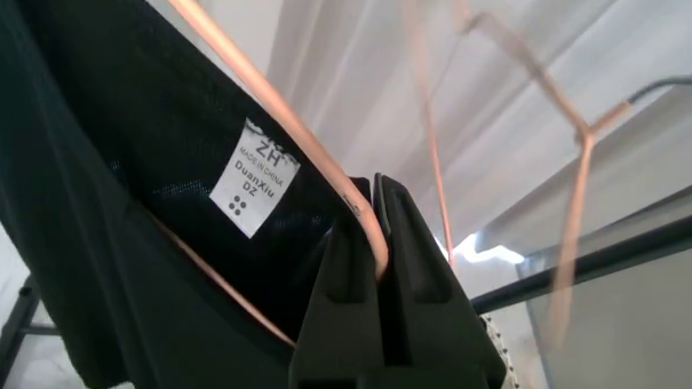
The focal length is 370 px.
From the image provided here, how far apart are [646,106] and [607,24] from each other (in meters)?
0.250

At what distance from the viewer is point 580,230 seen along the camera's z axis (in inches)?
47.24

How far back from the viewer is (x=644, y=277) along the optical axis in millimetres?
1115

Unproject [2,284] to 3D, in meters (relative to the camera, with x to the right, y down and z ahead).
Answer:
(-0.797, 0.209, 0.832)

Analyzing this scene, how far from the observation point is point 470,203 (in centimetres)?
112.9

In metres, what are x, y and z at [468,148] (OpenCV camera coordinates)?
(0.301, -0.115, 0.920)

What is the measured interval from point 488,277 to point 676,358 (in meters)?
0.545

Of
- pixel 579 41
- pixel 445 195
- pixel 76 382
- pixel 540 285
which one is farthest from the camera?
pixel 445 195

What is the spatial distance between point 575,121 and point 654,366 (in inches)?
31.75

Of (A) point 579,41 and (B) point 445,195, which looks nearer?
(A) point 579,41

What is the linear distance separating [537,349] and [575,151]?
827 mm

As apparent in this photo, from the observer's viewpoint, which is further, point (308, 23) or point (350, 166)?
point (350, 166)

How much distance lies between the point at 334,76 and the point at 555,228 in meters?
0.906

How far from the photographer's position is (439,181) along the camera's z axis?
99.5 centimetres

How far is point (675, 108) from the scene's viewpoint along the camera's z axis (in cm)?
74.6

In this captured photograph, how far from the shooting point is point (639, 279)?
1.125 meters

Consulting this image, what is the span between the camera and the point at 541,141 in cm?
87.0

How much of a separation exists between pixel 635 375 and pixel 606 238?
0.411 m

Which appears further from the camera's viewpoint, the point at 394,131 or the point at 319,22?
the point at 394,131

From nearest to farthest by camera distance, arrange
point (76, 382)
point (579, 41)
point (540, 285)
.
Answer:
point (540, 285), point (579, 41), point (76, 382)

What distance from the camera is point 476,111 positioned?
2.679 feet

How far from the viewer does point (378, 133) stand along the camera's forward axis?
0.903m

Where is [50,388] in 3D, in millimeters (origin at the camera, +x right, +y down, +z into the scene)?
(-649, 427, 787)
